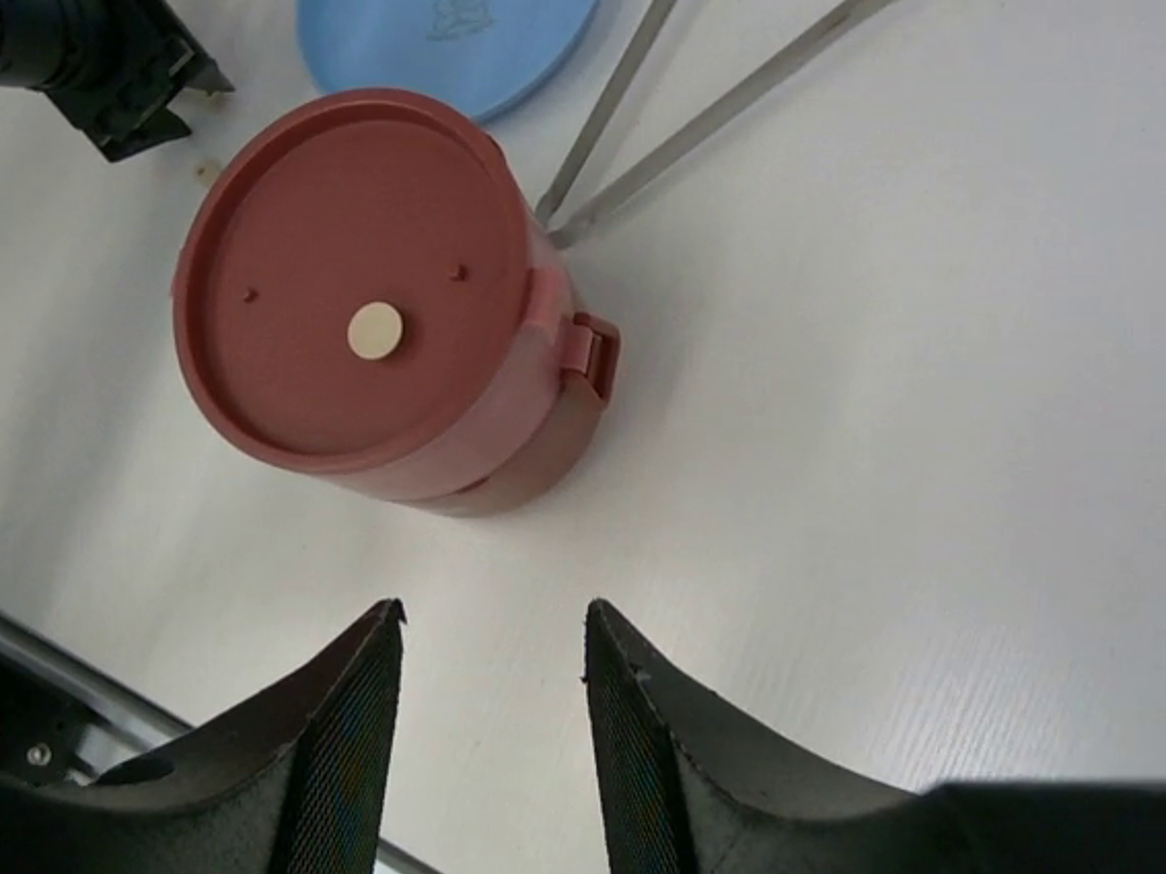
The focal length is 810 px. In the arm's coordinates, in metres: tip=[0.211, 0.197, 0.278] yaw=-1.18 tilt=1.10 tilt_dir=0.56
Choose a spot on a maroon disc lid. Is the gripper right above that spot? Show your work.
Maroon disc lid: pixel (303, 268)
Spot straight below the gripper: (663, 644)
Error right in the image ≈ -0.113 m
Error up in the image ≈ 0.138 m
Image right, in the arm's axes = (cos(yaw), sin(yaw)) = (cos(-1.18), sin(-1.18)) = (0.381, -0.925)
Image up, in the arm's axes = (-sin(yaw), cos(yaw)) = (0.925, 0.381)
Move = error right * image right + error up * image up = -0.113 * (0.381, -0.925) + 0.138 * (0.925, 0.381) = (0.085, 0.157) m
Target = tip + move = (0.211, 0.197) + (0.085, 0.157) = (0.296, 0.354) m
Distance to move = sqrt(0.085^2 + 0.157^2) = 0.179 m
Lined up (within 0.02 m)? 0.179 >= 0.02, so no
